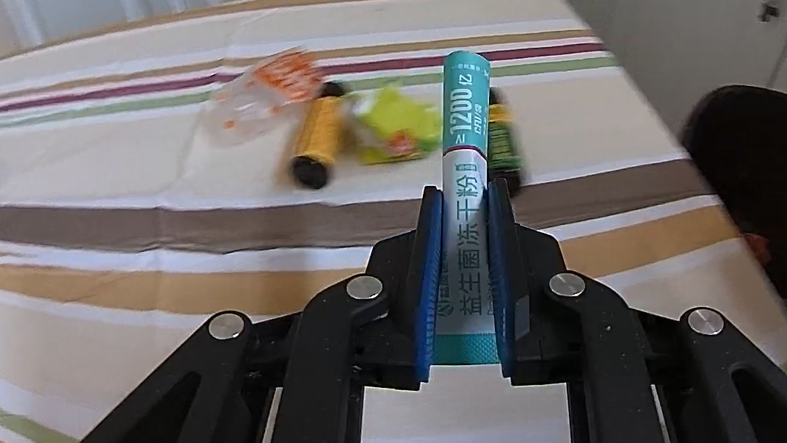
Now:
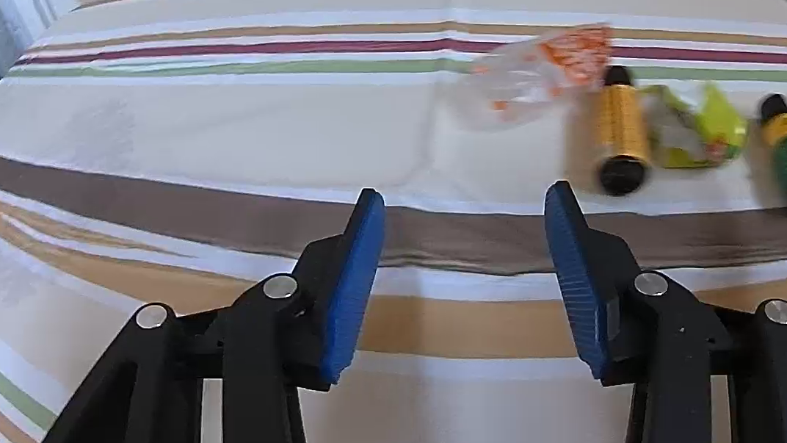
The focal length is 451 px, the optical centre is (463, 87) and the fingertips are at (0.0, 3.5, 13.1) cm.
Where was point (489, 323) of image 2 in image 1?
[205, 289]
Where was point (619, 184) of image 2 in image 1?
[312, 179]
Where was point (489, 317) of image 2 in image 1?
[205, 285]
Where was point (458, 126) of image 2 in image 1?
[209, 145]
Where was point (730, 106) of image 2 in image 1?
[415, 105]
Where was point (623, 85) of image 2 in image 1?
[329, 97]
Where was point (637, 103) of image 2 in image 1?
[335, 111]
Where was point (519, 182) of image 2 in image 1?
[241, 183]
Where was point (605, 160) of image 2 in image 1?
[292, 160]
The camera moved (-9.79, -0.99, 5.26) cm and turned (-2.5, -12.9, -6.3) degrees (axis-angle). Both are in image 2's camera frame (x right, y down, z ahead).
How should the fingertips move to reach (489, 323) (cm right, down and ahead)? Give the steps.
Match in image 1: (205, 289)
Lens distortion: too large to triangulate
Estimated depth ≈ 14.7 cm
Right of the camera ≈ 0.9 cm
Down from the camera ≈ 8.5 cm
Offset = (right, down, depth) - fingertips = (0.9, 8.5, 14.7) - (0.0, 3.5, 13.1) = (0.9, 5.0, 1.6) cm
Is that point where the fingertips would close? no
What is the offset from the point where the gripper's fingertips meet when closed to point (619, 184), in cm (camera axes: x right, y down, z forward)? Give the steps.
Match in image 1: (312, 179)
Lens distortion: too large to triangulate
Estimated depth ≈ 18.0 cm
Right of the camera ≈ 6.6 cm
Down from the camera ≈ 4.1 cm
Offset = (right, down, depth) - fingertips = (6.6, 4.1, 18.0) - (0.0, 3.5, 13.1) = (6.6, 0.6, 4.9) cm
Is that point where the fingertips would close? no
